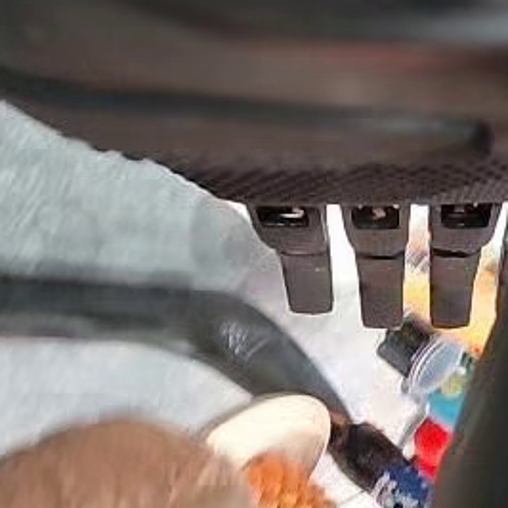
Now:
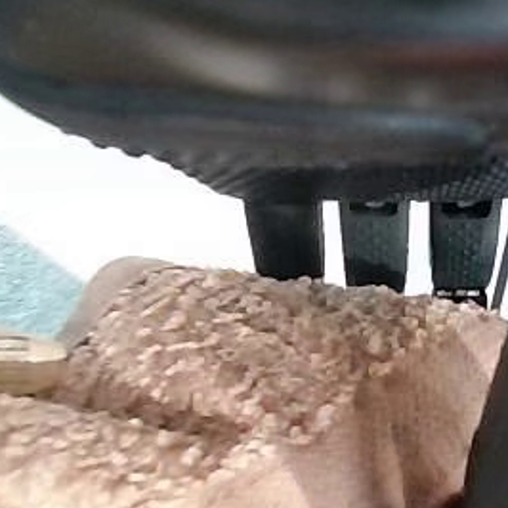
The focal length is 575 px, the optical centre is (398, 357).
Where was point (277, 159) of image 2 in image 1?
on the gripper
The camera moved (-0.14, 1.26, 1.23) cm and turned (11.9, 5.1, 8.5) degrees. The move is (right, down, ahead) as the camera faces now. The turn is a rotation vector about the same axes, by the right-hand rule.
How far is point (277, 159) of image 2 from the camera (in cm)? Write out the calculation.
In image 1: it moves with the camera, so can't triangulate
Depth ≈ 6.8 cm
